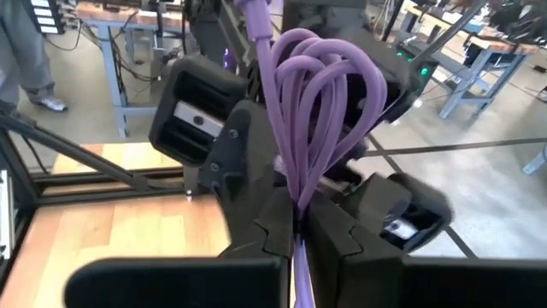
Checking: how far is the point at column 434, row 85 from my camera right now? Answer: 340.2 cm
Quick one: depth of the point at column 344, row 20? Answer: 21.6 cm
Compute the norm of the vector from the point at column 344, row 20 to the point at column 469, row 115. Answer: 388.9 cm
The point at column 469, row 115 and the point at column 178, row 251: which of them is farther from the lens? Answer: the point at column 469, row 115
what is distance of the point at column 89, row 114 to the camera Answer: 208.1 cm
